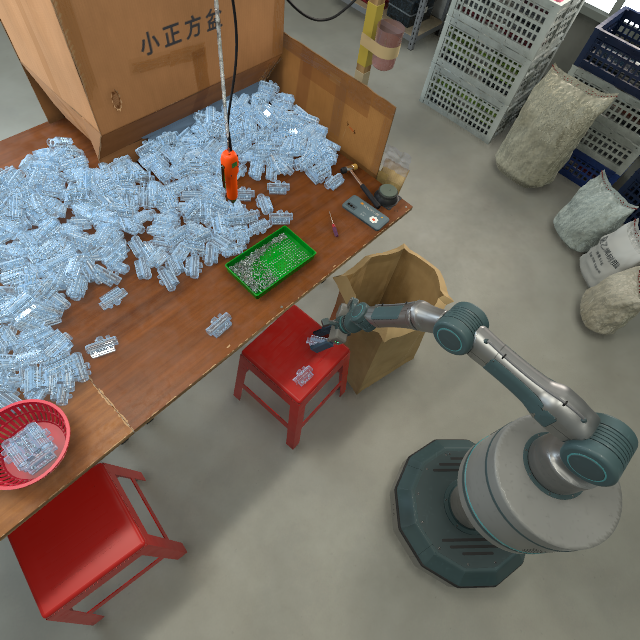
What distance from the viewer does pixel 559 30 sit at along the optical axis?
8.484 feet

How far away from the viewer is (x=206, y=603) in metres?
1.56

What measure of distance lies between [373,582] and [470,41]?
3.02 m

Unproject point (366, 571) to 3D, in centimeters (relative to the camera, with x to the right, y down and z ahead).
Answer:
(17.7, 95.9, 166.7)

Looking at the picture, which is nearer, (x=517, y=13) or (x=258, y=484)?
(x=258, y=484)

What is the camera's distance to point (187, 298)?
1322mm

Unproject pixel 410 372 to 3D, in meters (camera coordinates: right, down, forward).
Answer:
(0.436, 0.253, 2.105)

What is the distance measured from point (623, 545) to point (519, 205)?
1.92m

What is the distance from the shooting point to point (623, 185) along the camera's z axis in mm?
2704

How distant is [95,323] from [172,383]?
297mm

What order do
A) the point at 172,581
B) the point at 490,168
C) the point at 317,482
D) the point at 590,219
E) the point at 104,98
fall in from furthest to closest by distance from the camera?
the point at 490,168
the point at 590,219
the point at 317,482
the point at 172,581
the point at 104,98

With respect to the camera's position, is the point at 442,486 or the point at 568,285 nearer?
the point at 442,486

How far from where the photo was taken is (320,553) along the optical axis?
5.513ft

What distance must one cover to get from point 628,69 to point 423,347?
6.282 feet

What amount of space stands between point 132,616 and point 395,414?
1.25 metres

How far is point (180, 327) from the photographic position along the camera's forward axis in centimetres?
127.2

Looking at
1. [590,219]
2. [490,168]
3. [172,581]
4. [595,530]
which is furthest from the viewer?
[490,168]

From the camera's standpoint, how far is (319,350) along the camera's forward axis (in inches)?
61.16

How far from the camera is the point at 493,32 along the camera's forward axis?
8.516 ft

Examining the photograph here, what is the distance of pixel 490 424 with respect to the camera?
79.48 inches

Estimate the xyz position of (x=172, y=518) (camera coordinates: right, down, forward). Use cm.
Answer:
(-56.8, 76.4, 168.4)

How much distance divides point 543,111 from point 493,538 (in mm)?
2353
